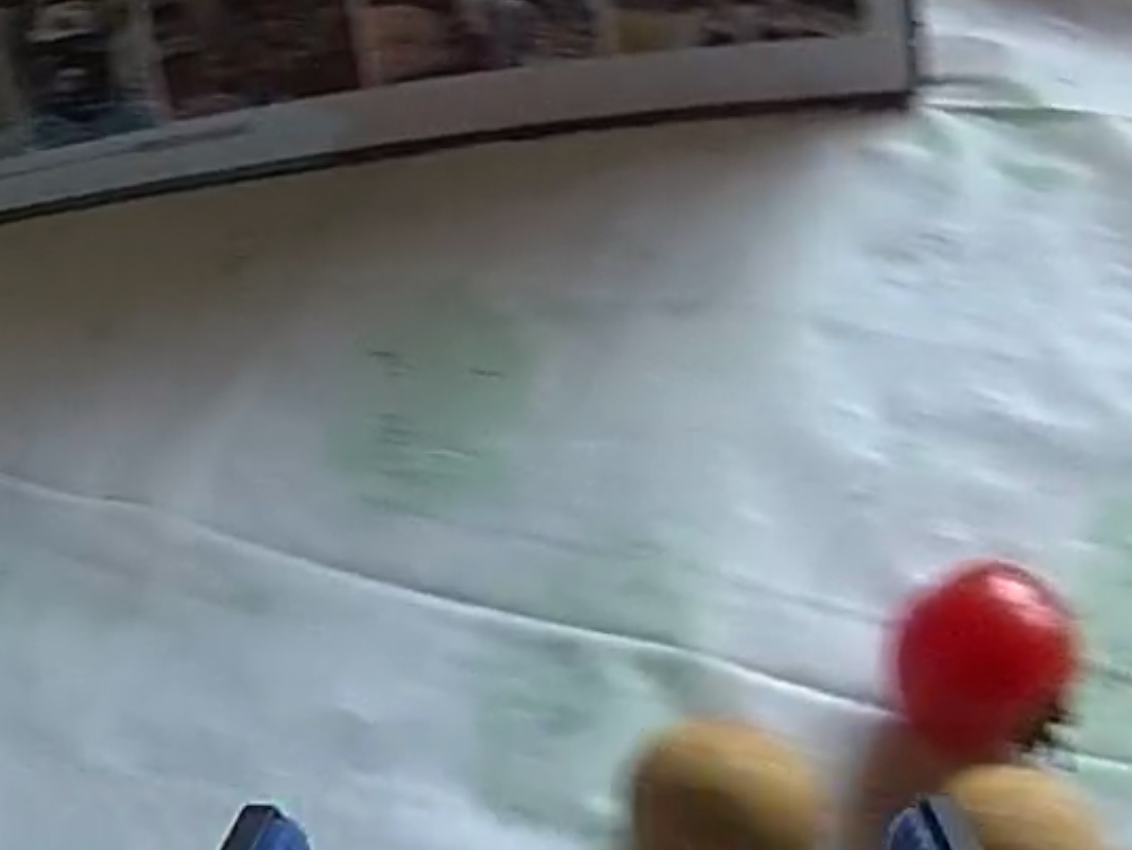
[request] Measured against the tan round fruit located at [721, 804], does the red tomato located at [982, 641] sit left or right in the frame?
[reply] Right
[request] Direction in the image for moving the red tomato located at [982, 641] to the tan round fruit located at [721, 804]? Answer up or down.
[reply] Down
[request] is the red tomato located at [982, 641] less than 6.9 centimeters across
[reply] Yes
